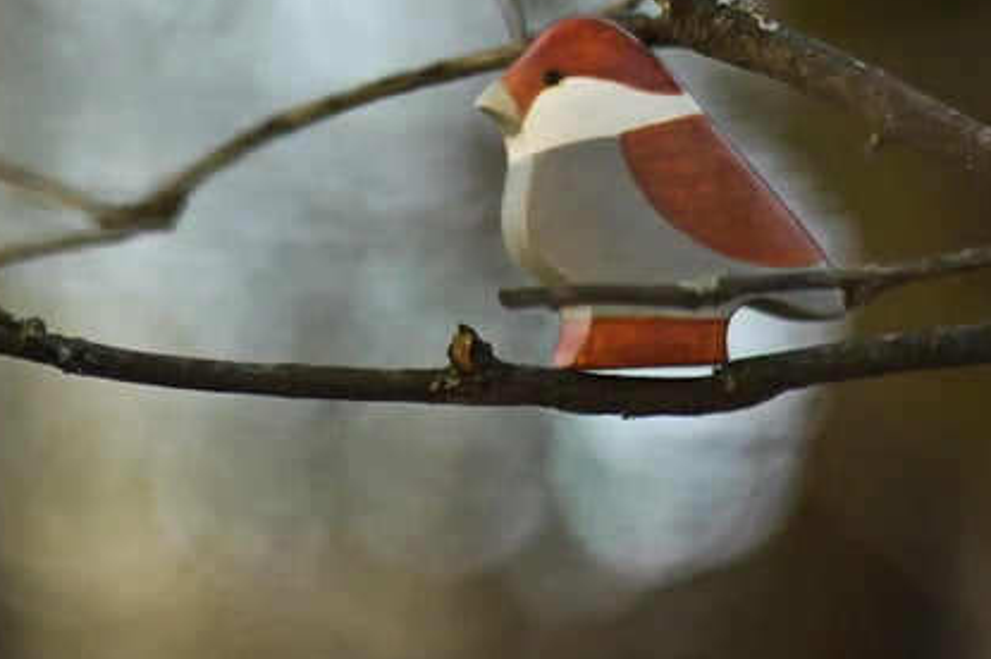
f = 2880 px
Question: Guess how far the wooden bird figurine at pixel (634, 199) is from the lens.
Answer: 474 millimeters

